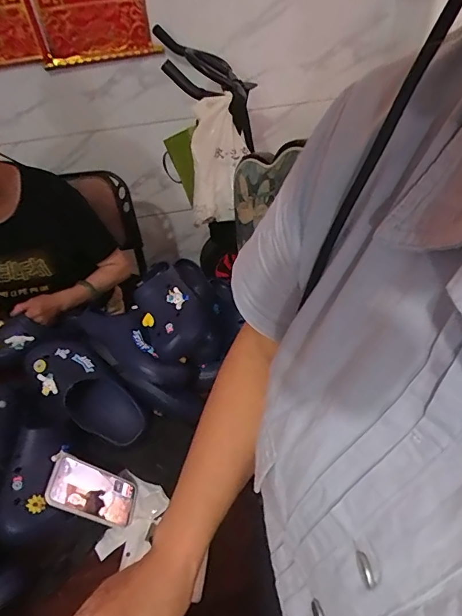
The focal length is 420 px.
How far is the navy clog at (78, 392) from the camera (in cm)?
81.7
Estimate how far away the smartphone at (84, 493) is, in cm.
73.4
